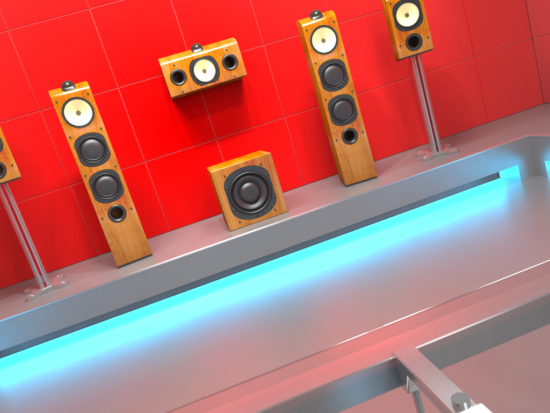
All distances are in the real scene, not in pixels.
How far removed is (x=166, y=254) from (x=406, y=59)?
2171mm

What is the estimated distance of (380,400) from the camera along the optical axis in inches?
11.1

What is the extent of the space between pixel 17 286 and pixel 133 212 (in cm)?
104

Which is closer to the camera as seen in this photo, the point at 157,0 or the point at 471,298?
the point at 471,298

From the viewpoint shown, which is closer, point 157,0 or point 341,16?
point 157,0

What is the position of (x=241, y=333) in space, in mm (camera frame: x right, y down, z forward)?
(-139, 536, 2009)

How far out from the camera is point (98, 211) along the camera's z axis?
2618 millimetres

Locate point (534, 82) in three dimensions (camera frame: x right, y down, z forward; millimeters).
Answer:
(1985, -953, 3649)

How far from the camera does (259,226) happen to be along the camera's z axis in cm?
265

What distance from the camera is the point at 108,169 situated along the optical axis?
8.58ft

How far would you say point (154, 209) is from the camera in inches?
127

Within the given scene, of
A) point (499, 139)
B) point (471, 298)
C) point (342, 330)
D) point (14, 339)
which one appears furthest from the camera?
point (499, 139)

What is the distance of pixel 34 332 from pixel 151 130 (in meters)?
1.41

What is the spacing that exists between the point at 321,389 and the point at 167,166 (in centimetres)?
302

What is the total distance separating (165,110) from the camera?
10.3 feet

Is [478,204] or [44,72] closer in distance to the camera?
[478,204]

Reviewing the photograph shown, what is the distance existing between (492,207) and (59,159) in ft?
8.61

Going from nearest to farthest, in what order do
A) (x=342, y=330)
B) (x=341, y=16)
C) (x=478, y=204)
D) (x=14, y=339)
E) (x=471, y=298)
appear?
1. (x=471, y=298)
2. (x=342, y=330)
3. (x=14, y=339)
4. (x=478, y=204)
5. (x=341, y=16)

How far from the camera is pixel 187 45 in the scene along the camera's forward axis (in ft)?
10.2

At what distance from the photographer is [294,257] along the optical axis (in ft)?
9.02

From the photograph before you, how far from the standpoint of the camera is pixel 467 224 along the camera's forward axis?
2.44 m

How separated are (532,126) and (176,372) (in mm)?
2610

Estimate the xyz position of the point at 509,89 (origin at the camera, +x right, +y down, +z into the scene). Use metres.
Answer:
(1.78, -0.89, 3.62)
